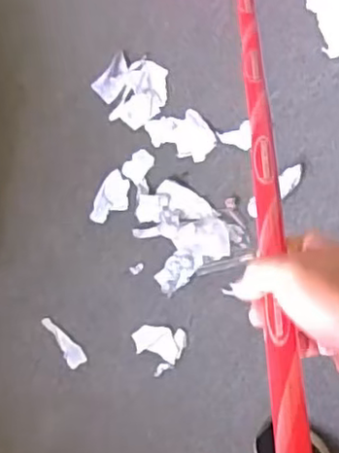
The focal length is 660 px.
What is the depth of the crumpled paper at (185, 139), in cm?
115.3
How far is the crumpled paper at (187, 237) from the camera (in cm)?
114.1
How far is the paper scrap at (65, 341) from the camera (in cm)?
118.8
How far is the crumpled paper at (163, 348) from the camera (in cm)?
116.7
